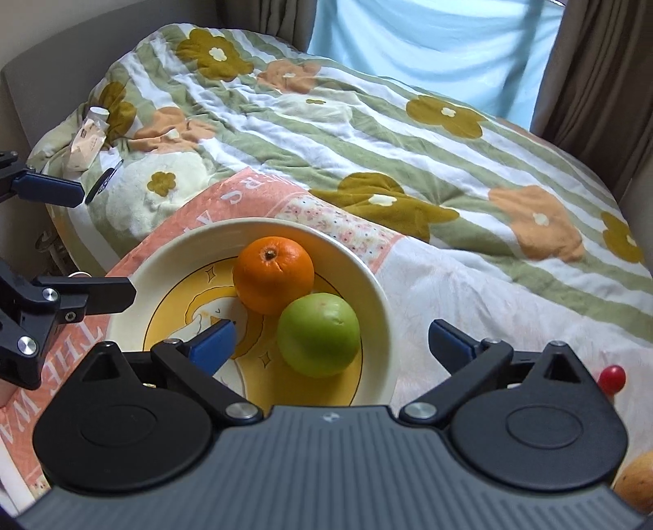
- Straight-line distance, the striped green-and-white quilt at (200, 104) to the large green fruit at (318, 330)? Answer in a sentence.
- The vector from the striped green-and-white quilt at (200, 104) to the large green fruit at (318, 330) has a length of 90.7 centimetres.
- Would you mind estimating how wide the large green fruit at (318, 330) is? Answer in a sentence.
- The real-world width of the large green fruit at (318, 330) is close to 5.0 centimetres.
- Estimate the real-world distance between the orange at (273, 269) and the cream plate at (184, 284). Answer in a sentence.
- The estimated distance from the cream plate at (184, 284) to the orange at (273, 269) is 8.8 centimetres.
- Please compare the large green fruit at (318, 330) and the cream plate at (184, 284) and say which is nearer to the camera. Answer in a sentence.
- Looking at the large green fruit at (318, 330) and the cream plate at (184, 284), what sits nearer the lens is the large green fruit.
